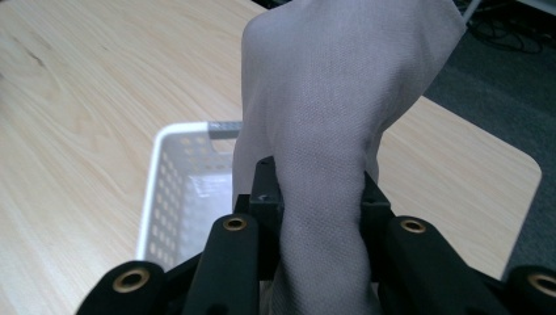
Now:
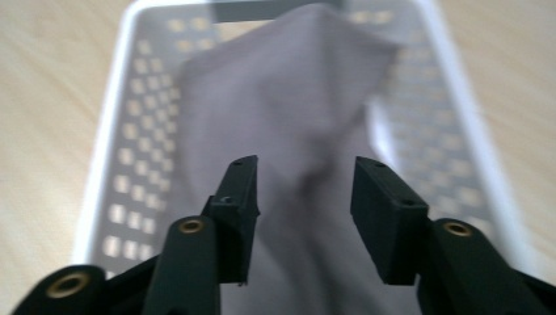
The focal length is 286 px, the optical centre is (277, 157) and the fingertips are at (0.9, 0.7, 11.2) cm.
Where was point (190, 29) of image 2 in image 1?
[194, 143]
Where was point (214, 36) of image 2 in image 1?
[209, 147]
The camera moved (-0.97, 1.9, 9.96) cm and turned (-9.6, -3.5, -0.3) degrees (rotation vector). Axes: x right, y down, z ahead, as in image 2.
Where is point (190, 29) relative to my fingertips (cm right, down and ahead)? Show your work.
Match in image 1: (194, 143)
Lens distortion: small
Without the rotation = (194, 143) rotated by (9.6, 3.5, 0.3) degrees = (211, 94)
Disparity in y = 94 − 29 = 65 px
Pixels from centre = 94 − 157 = -63 px
Depth = (focal length × move down − pixels from centre × move ahead) ÷ disparity = (286 × 1.9 − (-63) × 9.96) ÷ 65 = (543.4 − (-627.48)) ÷ 65 = 1170.88 ÷ 65 = 18.0 cm
Right of the camera = (x − centre x) × depth ÷ focal length = (190 − 277) × 18.0 ÷ 286 = -5.5 cm
Down from the camera = (y − centre y) × depth ÷ focal length = (29 − 157) × 18.0 ÷ 286 = -8.1 cm
From the fingertips = (right, down, depth) − fingertips = (-5.5, -8.1, 18.0) − (0.9, 0.7, 11.2) = (-6.4, -8.8, 6.8) cm
Between the fingers? no
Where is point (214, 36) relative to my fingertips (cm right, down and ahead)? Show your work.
Match in image 1: (209, 147)
Lens distortion: small
Without the rotation = (209, 147) rotated by (9.6, 3.5, 0.3) degrees = (226, 98)
Disparity in y = 98 − 36 = 62 px
Pixels from centre = 98 − 157 = -59 px
Depth = (focal length × move down − pixels from centre × move ahead) ÷ disparity = (286 × 1.9 − (-59) × 9.96) ÷ 62 = (543.4 − (-587.64)) ÷ 62 = 1131.04 ÷ 62 = 18.2 cm
Right of the camera = (x − centre x) × depth ÷ focal length = (214 − 277) × 18.2 ÷ 286 = -4.0 cm
Down from the camera = (y − centre y) × depth ÷ focal length = (36 − 157) × 18.2 ÷ 286 = -7.7 cm
From the fingertips = (right, down, depth) − fingertips = (-4.0, -7.7, 18.2) − (0.9, 0.7, 11.2) = (-4.9, -8.4, 7.0) cm
Between the fingers? no
